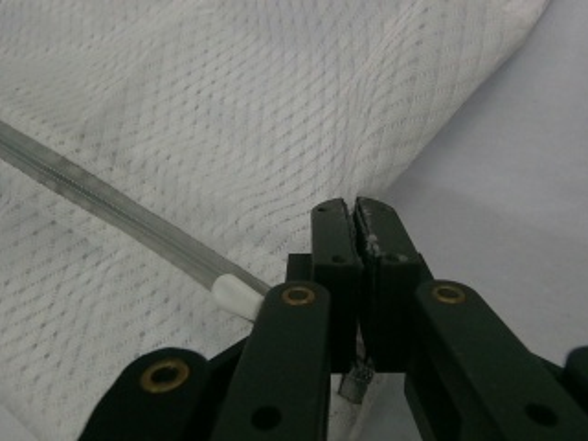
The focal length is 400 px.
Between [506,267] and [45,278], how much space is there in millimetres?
170

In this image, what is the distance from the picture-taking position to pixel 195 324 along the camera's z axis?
127 mm

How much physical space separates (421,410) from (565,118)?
0.106 meters

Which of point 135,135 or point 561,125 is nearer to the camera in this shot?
point 561,125

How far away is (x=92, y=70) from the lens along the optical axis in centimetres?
19.7

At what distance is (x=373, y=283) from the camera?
76 millimetres

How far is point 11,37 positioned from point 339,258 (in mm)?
241

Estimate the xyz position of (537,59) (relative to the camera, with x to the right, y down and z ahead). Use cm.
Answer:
(8.4, -5.5, 13.0)

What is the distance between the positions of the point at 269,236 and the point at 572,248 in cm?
9.3

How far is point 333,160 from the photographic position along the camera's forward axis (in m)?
0.142

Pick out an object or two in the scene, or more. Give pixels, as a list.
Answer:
- mesh [215, 111]

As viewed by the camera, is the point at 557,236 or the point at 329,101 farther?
the point at 329,101

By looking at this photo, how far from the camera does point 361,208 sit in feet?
0.325

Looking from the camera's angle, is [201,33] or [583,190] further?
[201,33]

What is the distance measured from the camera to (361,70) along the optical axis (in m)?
0.147

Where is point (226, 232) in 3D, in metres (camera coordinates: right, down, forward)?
(-0.024, 0.004, 0.146)

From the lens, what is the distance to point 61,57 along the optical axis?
20.7cm

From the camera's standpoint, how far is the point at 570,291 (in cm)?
10.7
